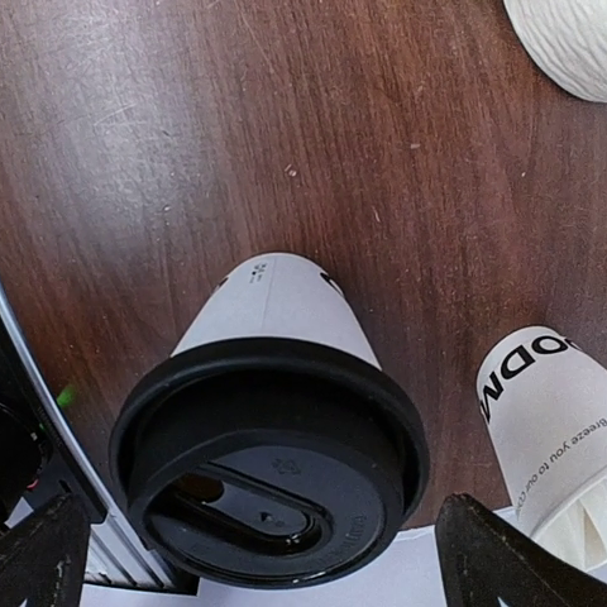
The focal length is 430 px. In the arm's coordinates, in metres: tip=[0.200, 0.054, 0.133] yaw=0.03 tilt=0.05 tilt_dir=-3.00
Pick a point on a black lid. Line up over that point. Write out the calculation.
Black lid: pixel (269, 458)
Spot straight below the gripper: (263, 509)
Error right in the image: about 0.002 m
Error up in the image: about 0.021 m
Image right, in the arm's axes = (cos(yaw), sin(yaw)) = (cos(0.03), sin(0.03)) = (1.000, 0.030)
Image up, in the arm's axes = (-sin(yaw), cos(yaw)) = (-0.030, 1.000)
Move = error right * image right + error up * image up = 0.002 * (1.000, 0.030) + 0.021 * (-0.030, 1.000) = (0.001, 0.021) m
New position = tip + move = (0.200, 0.054) + (0.001, 0.021) = (0.201, 0.075) m
Distance to move = sqrt(0.001^2 + 0.021^2) = 0.021 m
Lined up to begin with (within 0.02 m)? 0.021 >= 0.02, so no
